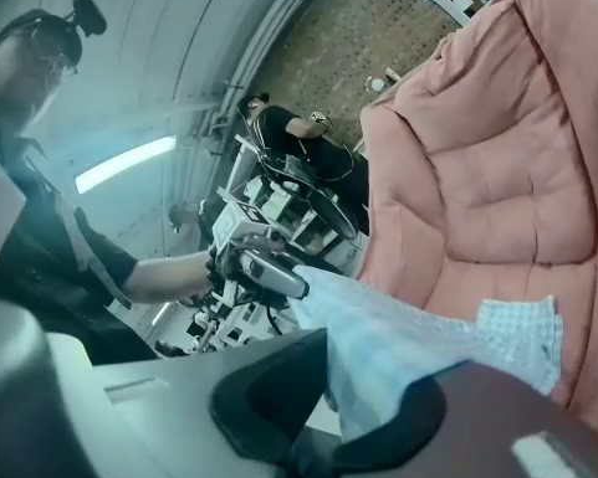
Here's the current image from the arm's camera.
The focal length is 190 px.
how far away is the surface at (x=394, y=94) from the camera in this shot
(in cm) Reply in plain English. The z-distance from the camera to the surface at (x=394, y=94) is 39.6 cm.
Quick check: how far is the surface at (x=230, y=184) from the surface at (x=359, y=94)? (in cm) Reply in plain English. The surface at (x=230, y=184) and the surface at (x=359, y=94) are 220.5 cm apart.
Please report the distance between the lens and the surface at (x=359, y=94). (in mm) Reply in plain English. The surface at (x=359, y=94) lies at roughly 1916 mm from the camera.
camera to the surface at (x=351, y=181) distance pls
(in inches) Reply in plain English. The depth of the surface at (x=351, y=181) is 45.2 in.
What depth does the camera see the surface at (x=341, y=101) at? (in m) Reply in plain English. Measured from the camera, the surface at (x=341, y=101) is 2.053 m away.
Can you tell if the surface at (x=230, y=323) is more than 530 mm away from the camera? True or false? True
